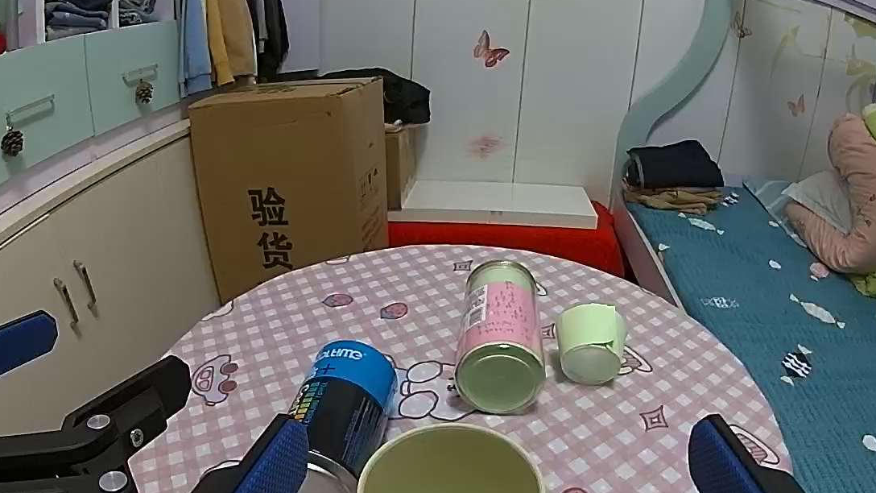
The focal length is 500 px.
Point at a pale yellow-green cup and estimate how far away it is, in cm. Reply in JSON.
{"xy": [588, 331], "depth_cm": 39.1}
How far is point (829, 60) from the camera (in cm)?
151.0
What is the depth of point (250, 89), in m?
1.11
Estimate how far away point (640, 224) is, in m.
1.51
